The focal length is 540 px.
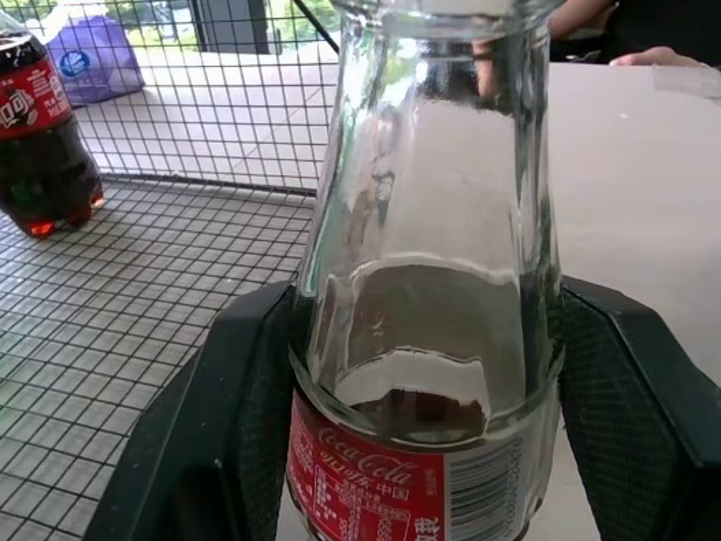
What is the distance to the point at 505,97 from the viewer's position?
7.5cm

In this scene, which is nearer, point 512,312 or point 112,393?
point 512,312

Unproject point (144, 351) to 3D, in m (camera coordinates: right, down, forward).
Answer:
(-0.096, 0.036, 0.244)

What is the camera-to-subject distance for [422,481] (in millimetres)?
87

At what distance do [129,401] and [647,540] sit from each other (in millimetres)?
203

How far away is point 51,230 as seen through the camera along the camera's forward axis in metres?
0.331

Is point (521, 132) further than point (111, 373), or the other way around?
point (111, 373)

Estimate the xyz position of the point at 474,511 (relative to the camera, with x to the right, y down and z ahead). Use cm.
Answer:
(1.9, 4.0, 9.0)

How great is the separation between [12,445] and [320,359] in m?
0.180

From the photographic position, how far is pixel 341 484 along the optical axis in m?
0.093

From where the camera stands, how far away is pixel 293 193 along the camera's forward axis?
358 mm

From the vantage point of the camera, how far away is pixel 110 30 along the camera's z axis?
520 millimetres

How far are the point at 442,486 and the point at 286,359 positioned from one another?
0.032m

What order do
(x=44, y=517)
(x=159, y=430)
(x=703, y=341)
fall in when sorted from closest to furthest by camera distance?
(x=159, y=430), (x=44, y=517), (x=703, y=341)

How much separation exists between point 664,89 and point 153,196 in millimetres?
438

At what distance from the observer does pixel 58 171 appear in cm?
31.4

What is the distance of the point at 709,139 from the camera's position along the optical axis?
0.389 meters

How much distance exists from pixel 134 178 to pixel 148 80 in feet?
0.795

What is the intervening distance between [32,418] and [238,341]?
18.4 centimetres

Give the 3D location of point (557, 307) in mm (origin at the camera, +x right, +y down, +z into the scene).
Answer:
(31, 6, 86)

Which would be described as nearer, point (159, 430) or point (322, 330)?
point (159, 430)

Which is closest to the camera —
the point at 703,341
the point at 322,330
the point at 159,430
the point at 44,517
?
the point at 159,430

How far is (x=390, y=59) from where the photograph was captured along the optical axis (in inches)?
2.97
